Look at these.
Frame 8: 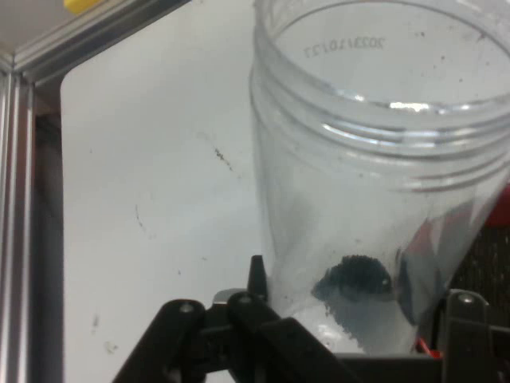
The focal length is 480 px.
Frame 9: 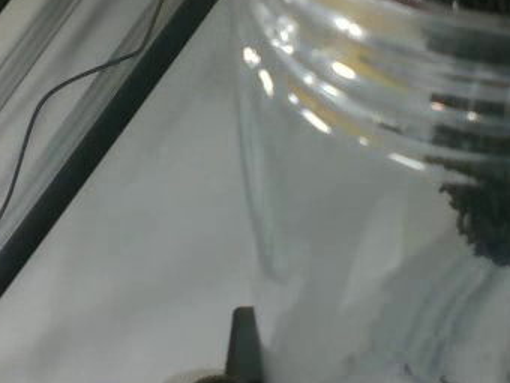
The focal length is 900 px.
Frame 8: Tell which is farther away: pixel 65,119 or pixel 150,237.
Pixel 65,119.
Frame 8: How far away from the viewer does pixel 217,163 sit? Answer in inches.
About 20.9 in.
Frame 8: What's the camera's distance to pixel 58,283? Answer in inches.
About 29.6 in.
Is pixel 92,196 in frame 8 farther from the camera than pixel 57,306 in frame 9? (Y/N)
N.
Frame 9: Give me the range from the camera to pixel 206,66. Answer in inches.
About 69.3 in.
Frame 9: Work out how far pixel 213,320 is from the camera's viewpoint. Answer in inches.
About 49.6 in.
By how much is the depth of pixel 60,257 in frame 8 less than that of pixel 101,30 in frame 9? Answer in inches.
69.6 in.
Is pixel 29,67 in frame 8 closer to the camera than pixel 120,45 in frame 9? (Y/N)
Y.
